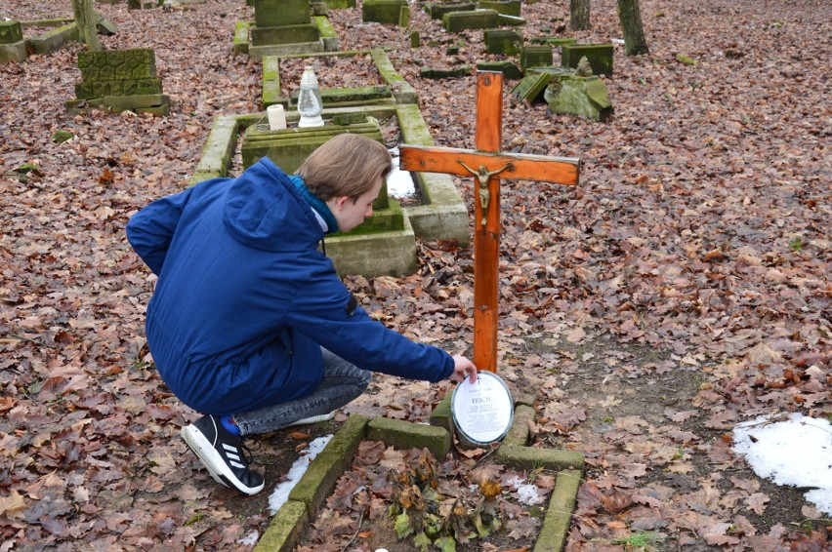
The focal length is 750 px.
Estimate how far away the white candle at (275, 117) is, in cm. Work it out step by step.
Edges: (274, 104), (278, 130)
Real size ≈ 22.5 cm
Size in the image = √((278 − 274)² + (130 − 104)²) = 26 px
Distance from the camera = focal length × real size ÷ size in the image = 750 × 22.5 ÷ 26 = 649.0 cm
